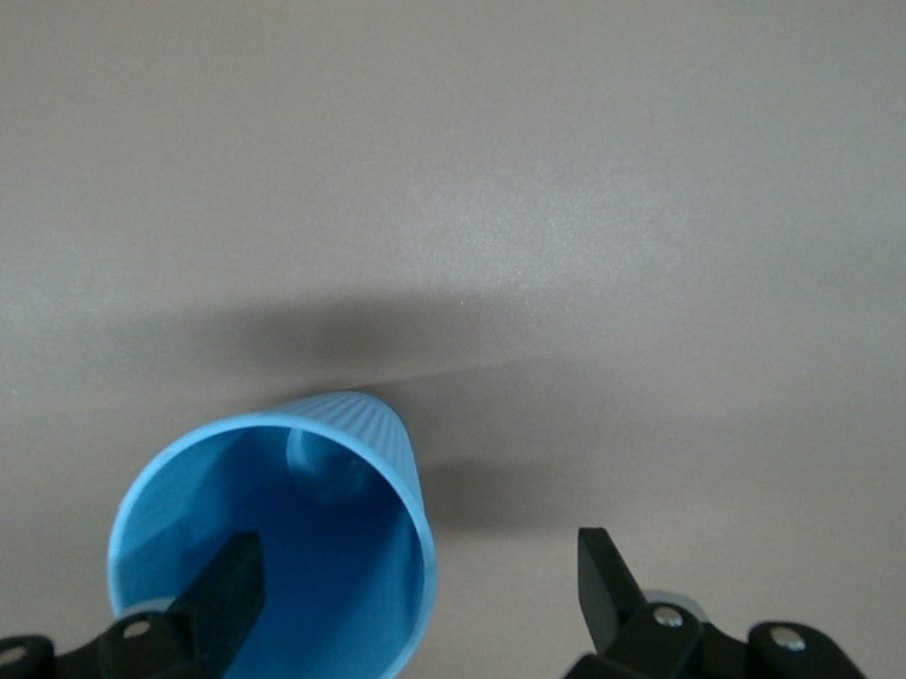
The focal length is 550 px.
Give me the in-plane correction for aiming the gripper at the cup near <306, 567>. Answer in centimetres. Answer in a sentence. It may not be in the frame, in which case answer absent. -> The offset is 4.4 centimetres left and 2.8 centimetres down.
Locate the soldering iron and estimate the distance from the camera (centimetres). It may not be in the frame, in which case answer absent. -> absent
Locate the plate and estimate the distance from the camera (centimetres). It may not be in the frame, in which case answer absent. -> absent
